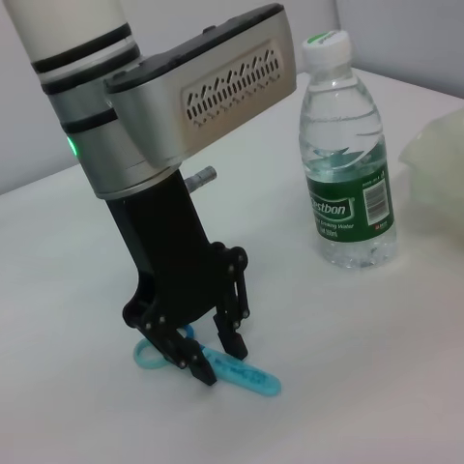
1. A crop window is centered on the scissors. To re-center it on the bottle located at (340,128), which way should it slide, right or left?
right
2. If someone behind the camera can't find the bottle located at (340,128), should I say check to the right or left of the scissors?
right
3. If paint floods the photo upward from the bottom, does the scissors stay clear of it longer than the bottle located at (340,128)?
no
